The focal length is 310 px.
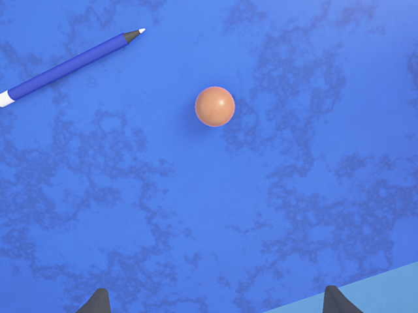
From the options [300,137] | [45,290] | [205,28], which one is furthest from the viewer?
[45,290]

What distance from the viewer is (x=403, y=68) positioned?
0.205m

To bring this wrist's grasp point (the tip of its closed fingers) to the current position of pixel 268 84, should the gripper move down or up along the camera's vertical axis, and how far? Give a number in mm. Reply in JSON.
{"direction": "up", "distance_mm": 107}

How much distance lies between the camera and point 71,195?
0.232 meters

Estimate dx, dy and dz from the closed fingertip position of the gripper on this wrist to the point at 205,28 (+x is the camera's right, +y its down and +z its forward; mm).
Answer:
(-5, -141, 72)

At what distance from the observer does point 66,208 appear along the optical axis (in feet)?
0.771

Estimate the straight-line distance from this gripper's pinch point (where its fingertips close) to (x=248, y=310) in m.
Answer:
0.156

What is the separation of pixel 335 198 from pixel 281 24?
129mm

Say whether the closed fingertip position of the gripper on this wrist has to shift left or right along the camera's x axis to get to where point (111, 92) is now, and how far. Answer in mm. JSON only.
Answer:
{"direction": "left", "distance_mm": 68}

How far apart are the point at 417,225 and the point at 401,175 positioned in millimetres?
45

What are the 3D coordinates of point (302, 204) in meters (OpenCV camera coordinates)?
(0.070, 0.036, 0.233)

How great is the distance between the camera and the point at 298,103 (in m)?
0.212

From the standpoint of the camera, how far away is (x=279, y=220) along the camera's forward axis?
0.237 m

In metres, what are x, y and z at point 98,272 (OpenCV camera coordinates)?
(-0.089, 0.093, 0.251)

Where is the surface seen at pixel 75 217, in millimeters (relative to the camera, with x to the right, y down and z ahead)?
(-102, 47, 237)

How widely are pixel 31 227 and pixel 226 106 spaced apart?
177 mm

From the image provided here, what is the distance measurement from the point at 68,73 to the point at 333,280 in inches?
9.87

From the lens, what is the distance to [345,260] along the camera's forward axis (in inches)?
9.73

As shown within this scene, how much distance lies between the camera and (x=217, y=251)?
0.805ft

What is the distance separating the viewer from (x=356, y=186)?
229 millimetres

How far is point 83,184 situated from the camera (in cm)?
22.9

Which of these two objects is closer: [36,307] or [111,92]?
[111,92]

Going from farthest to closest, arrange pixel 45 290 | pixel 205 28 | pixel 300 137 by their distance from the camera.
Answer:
pixel 45 290
pixel 300 137
pixel 205 28

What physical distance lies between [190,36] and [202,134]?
0.212ft

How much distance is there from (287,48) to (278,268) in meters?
0.167

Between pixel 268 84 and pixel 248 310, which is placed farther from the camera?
pixel 248 310

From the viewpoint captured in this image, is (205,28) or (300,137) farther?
(300,137)
